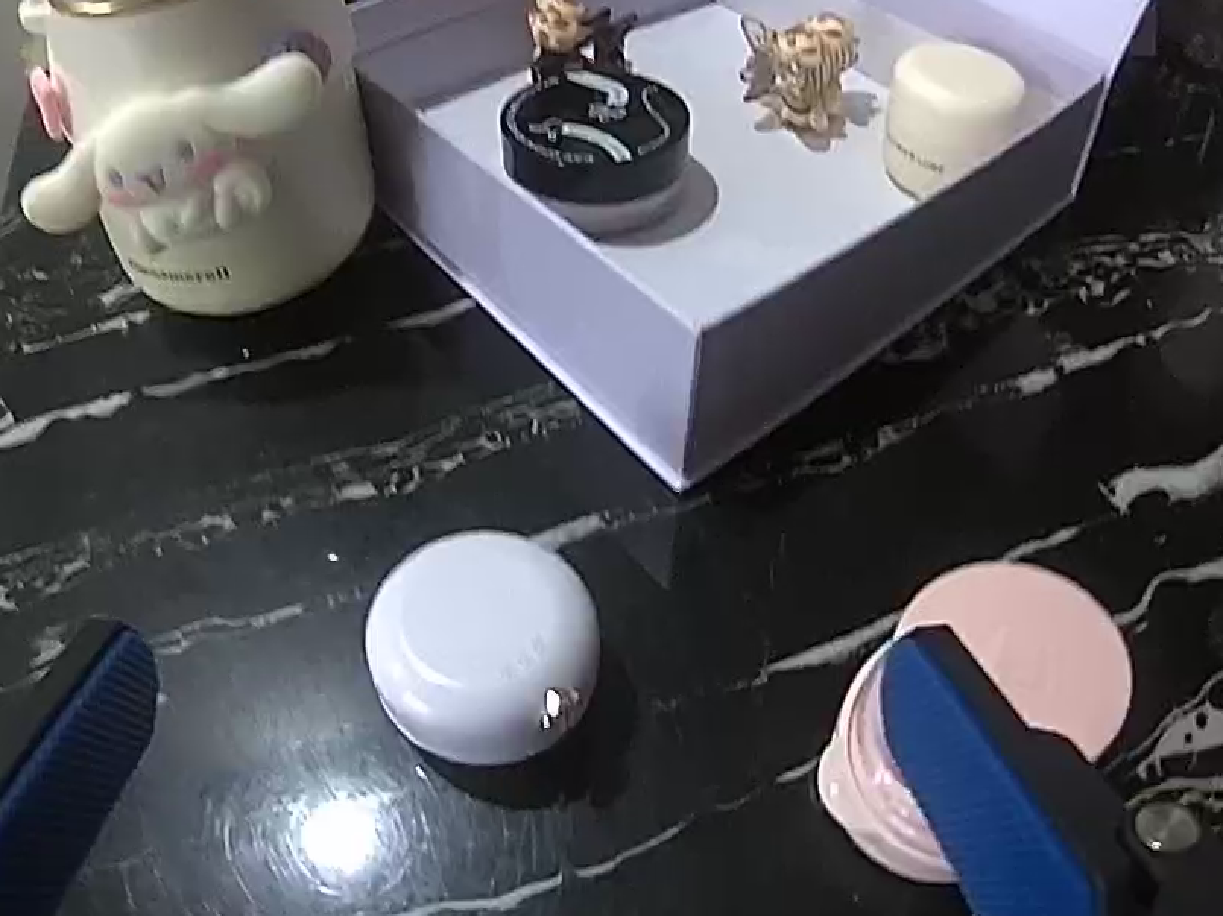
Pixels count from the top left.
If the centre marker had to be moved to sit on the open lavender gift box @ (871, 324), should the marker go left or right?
right
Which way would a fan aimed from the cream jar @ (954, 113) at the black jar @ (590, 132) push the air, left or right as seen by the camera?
left
